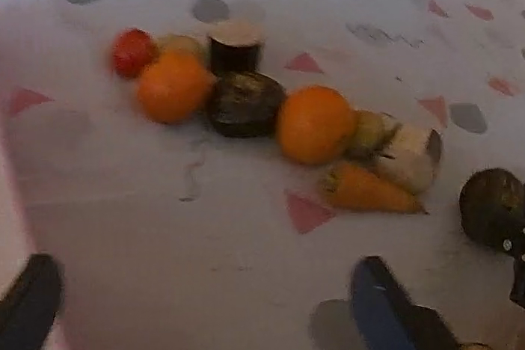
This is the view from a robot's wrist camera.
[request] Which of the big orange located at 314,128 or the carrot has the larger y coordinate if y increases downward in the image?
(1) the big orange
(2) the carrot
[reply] 2
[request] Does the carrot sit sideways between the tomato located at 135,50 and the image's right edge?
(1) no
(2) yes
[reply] 2
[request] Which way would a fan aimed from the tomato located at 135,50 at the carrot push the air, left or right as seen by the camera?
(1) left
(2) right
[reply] 2
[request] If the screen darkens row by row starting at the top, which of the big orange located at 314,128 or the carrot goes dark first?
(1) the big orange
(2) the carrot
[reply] 1
